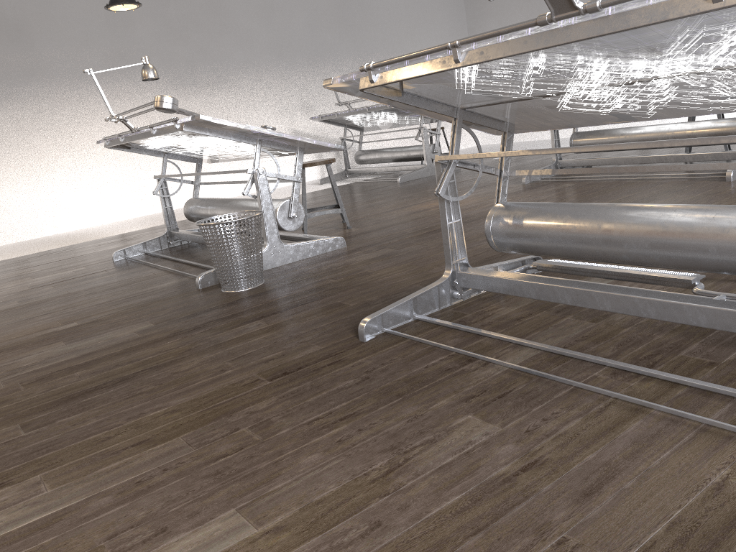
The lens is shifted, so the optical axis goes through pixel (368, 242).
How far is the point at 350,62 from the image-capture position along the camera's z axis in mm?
9943

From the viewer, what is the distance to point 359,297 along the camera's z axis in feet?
9.15

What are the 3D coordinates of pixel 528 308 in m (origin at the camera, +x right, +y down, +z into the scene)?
(0.58, 0.24, 2.30)

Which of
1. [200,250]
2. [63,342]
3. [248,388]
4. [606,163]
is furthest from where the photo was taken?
[606,163]

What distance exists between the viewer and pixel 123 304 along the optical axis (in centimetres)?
337

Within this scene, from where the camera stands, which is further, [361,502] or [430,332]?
[430,332]

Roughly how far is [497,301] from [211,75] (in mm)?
7167

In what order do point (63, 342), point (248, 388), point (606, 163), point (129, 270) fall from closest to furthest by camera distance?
point (248, 388), point (63, 342), point (129, 270), point (606, 163)

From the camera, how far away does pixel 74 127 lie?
7.67 meters

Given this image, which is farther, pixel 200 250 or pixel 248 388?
pixel 200 250

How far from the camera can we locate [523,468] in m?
1.32

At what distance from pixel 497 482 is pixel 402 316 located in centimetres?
109

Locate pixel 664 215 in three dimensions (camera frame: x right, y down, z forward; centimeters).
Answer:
(88, -8, 189)

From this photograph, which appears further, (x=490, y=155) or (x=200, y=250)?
(x=200, y=250)

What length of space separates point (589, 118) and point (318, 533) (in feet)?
5.67

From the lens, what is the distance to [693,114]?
2.08 meters

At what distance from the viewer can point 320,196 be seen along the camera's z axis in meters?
7.18

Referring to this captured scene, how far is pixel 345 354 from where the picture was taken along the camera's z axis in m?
2.12

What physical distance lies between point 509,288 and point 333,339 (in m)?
0.65

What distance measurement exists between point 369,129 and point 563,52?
24.6ft

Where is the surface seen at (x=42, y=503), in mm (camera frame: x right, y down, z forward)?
(-756, 605, 1477)

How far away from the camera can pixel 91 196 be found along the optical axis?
7830 mm

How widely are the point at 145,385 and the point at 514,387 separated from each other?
122 cm
